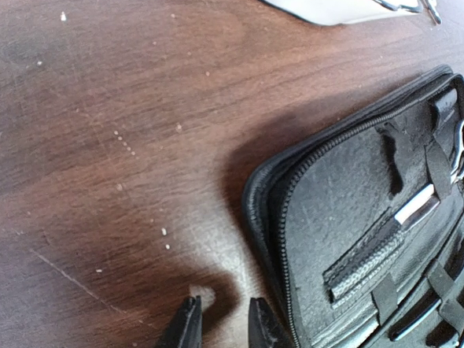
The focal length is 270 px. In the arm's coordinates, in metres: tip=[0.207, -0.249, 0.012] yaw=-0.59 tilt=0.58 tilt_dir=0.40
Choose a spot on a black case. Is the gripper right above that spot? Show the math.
Black case: pixel (352, 275)
Going straight down, the gripper lands at: (219, 303)
Gap right in the picture ≈ 0.062 m
Gap up in the picture ≈ 0.005 m
Picture right, in the arm's axes = (cos(yaw), sin(yaw)) = (cos(-0.59), sin(-0.59)) = (0.831, -0.556)
Picture up, in the arm's axes = (-sin(yaw), cos(yaw)) = (0.556, 0.831)
Move = gap right * picture right + gap up * picture up = 0.062 * (0.831, -0.556) + 0.005 * (0.556, 0.831) = (0.054, -0.030) m
Goal = tip + move = (0.207, -0.249) + (0.054, -0.030) = (0.261, -0.279) m
Length of the move = sqrt(0.054^2 + (-0.030)^2) = 0.062 m
Lined up (within 0.02 m)? 0.062 >= 0.02, so no
